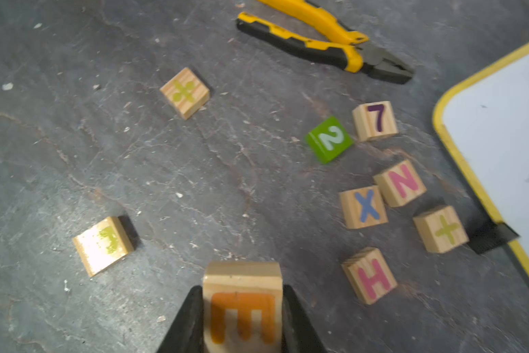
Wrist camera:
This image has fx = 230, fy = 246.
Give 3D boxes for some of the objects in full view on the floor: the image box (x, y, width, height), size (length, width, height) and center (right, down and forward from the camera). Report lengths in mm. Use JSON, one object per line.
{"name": "green number block", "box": [306, 116, 48, 48], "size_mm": [32, 30, 15], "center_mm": [56, -30, 215]}

